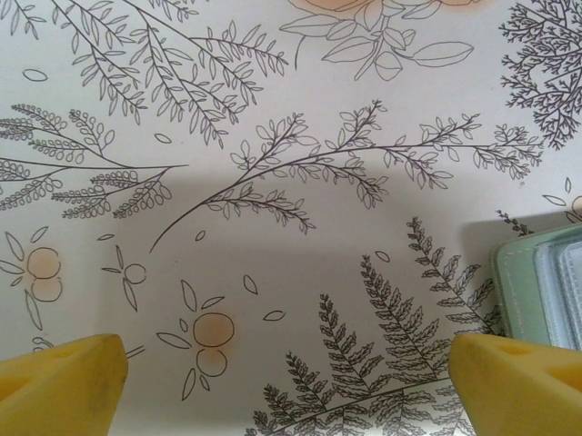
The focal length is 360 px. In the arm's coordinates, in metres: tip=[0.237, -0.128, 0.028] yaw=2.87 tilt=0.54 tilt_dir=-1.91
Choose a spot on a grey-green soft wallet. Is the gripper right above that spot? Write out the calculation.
Grey-green soft wallet: pixel (536, 267)
Where the gripper would land: (298, 332)
Offset right in the picture: about 0.069 m
Offset up in the picture: about 0.019 m
Picture right, in the arm's axes = (cos(yaw), sin(yaw)) = (cos(2.87), sin(2.87)) = (-0.963, 0.268)
Picture up, in the arm's axes = (-sin(yaw), cos(yaw)) = (-0.268, -0.963)
Move = offset right * picture right + offset up * picture up = 0.069 * (-0.963, 0.268) + 0.019 * (-0.268, -0.963) = (-0.072, 0.000) m
Target = tip + move = (0.237, -0.128) + (-0.072, 0.000) = (0.165, -0.128) m
Length of the move = sqrt((-0.072)^2 + 0.000^2) = 0.072 m
Lined up (within 0.02 m)? 0.072 >= 0.02, so no
